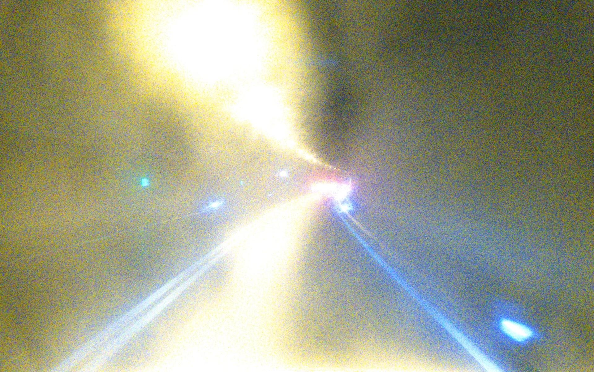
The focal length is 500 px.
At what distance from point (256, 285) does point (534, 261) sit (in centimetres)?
397

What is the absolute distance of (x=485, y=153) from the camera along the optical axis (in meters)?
9.43

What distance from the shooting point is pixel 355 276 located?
848 centimetres

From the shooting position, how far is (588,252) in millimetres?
5814

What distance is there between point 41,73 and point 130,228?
5300 mm

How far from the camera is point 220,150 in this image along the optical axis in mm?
36479

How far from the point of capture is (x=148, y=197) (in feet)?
71.6

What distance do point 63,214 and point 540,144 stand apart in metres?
12.5

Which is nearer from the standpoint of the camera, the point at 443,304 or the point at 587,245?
the point at 587,245

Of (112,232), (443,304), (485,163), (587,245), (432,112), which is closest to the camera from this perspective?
(587,245)

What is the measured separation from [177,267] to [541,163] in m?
5.83

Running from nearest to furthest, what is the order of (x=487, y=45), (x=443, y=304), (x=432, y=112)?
(x=443, y=304) < (x=487, y=45) < (x=432, y=112)

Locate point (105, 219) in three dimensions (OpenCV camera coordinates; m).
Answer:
(-6.79, 1.20, 17.30)

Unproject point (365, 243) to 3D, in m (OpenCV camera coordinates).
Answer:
(1.67, 1.51, 13.21)

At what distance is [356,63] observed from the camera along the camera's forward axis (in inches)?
609

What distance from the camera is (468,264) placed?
888 centimetres

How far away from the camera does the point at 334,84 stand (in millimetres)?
18936

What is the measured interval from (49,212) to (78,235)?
165 centimetres

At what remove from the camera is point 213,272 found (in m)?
8.61

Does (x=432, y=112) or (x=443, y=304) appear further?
(x=432, y=112)

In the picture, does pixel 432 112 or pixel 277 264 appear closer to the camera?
pixel 277 264

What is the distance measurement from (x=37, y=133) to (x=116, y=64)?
3154mm

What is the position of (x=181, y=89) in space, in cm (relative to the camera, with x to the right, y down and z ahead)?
(-479, -353, 1984)
